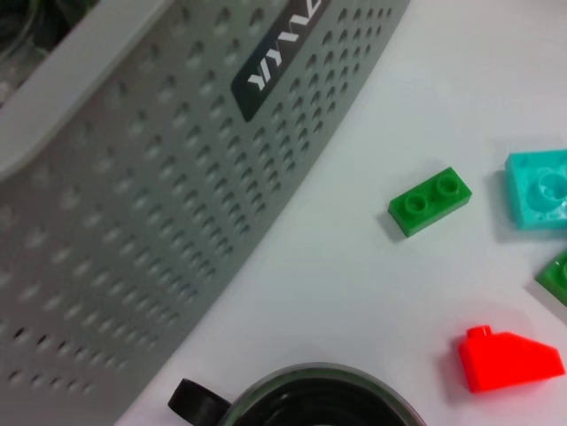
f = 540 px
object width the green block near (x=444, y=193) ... 17 mm
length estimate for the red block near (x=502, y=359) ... 30 mm
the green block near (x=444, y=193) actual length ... 32 mm
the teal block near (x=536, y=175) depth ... 229 mm
